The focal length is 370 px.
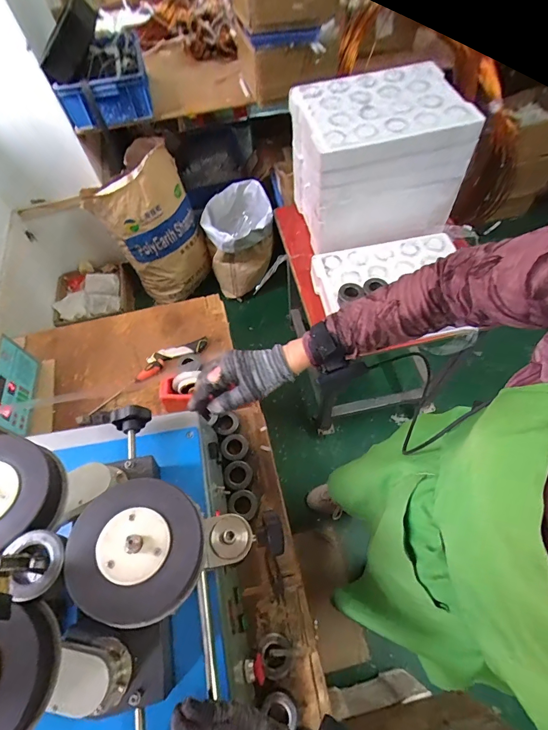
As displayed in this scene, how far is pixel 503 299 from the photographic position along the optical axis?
12.75 inches

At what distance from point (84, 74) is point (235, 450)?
1309 mm

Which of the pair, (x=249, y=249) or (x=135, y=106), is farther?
(x=249, y=249)

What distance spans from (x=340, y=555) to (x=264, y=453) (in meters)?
0.66

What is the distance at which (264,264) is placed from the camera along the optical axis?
176.7cm

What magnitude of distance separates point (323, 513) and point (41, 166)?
64.93 inches

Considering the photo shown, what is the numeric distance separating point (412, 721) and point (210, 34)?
93.69 inches

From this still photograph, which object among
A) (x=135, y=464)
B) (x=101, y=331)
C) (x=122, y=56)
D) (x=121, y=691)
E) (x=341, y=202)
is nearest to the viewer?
(x=121, y=691)

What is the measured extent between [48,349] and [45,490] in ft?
2.42

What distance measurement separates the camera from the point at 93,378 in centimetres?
95.7

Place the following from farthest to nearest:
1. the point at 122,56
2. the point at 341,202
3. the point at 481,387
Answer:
the point at 481,387
the point at 122,56
the point at 341,202

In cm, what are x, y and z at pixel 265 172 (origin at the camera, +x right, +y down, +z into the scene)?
(-4.2, -91.6, 175.9)

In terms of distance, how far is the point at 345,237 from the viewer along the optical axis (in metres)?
1.04

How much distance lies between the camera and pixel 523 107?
1.70 metres

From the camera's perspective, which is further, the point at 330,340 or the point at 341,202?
the point at 341,202

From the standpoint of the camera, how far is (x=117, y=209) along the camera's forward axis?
1.40m

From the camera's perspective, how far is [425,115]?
85.4cm

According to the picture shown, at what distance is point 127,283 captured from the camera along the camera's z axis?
71.54 inches

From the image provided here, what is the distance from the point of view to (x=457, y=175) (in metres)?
0.90

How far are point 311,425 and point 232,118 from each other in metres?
1.97

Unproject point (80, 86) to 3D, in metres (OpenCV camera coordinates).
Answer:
(-0.639, -0.921, 1.223)

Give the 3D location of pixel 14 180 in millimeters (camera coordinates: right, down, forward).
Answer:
(-986, -703, 1404)

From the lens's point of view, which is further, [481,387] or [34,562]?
[481,387]
